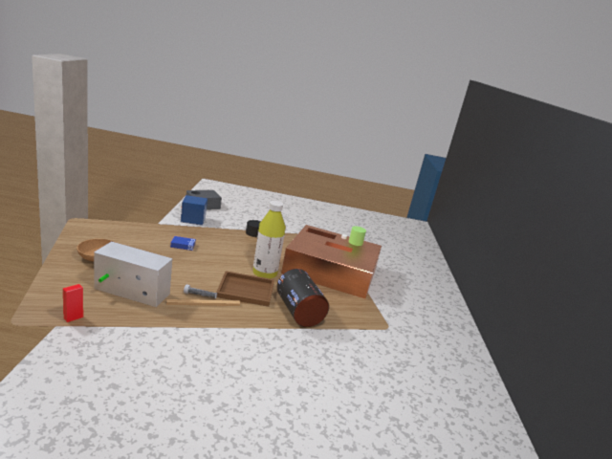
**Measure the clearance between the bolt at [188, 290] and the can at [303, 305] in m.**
0.122 metres

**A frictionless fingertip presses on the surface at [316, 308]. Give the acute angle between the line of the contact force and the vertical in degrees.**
90°

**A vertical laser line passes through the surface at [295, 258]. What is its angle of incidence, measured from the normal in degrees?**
90°

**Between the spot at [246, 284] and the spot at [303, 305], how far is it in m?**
0.185 metres

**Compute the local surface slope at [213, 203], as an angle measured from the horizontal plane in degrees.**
89°

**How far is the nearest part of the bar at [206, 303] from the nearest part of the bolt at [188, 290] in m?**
0.007 metres

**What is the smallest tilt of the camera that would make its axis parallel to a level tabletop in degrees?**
23°

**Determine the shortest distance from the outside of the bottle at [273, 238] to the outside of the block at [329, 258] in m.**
0.008 metres

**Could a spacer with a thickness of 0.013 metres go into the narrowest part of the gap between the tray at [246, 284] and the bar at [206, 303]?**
No

